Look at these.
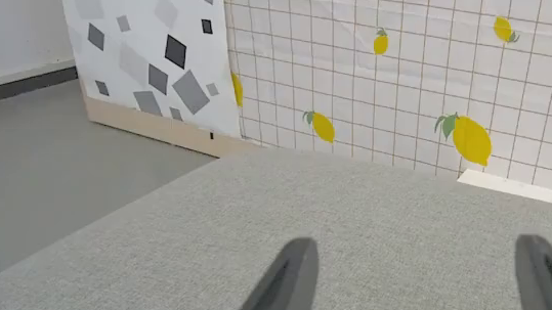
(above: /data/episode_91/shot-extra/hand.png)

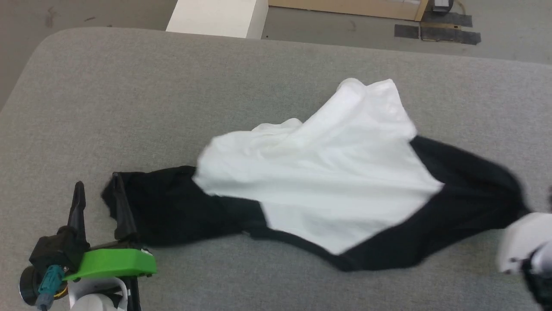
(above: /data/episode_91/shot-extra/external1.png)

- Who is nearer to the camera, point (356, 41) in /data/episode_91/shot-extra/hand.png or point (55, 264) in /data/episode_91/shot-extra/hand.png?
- Point (55, 264) in /data/episode_91/shot-extra/hand.png
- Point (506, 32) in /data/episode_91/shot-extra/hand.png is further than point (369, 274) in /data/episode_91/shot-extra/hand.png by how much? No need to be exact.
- 48 cm
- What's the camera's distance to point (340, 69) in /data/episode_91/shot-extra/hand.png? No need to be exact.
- 102 cm
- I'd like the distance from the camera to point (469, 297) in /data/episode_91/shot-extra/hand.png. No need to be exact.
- 29 cm
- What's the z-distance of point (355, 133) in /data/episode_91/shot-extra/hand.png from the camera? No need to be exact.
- 106 cm
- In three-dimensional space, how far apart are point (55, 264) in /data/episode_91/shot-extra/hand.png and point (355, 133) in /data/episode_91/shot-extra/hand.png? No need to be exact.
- 76 cm
